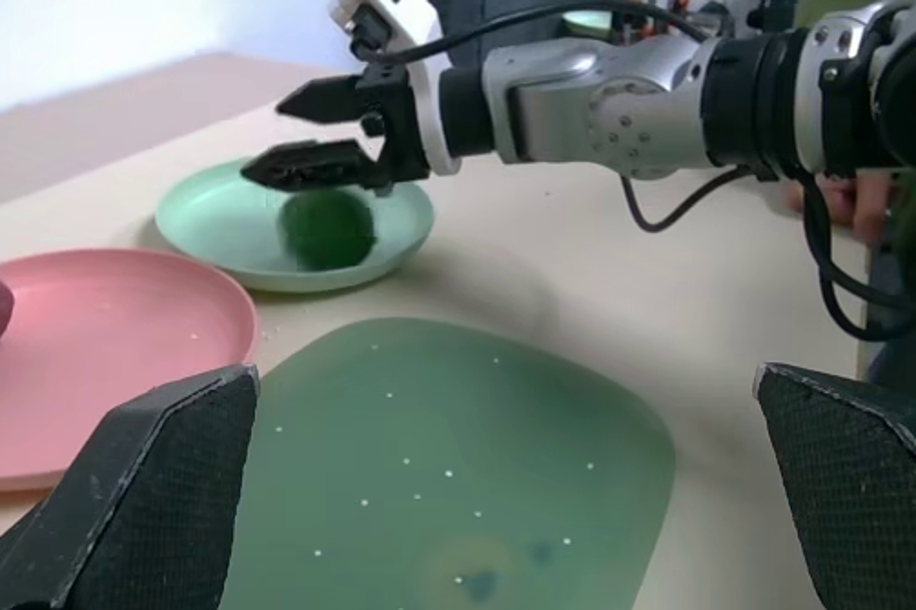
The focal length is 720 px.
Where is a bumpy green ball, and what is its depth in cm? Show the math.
Position in the image: (326, 226)
Edge pixels: (282, 234), (373, 224)
Size in the image = √((373 − 282)² + (234 − 224)²) = 92 px
Physical size ≈ 6.2 cm
Distance = focal length × physical size ÷ size in the image = 720 × 6.2 ÷ 92 = 48.5 cm
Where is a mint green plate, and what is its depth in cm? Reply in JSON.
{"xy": [215, 233], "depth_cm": 49.0}
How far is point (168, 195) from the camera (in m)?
0.51
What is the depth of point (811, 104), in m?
0.29
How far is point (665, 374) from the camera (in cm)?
39.8
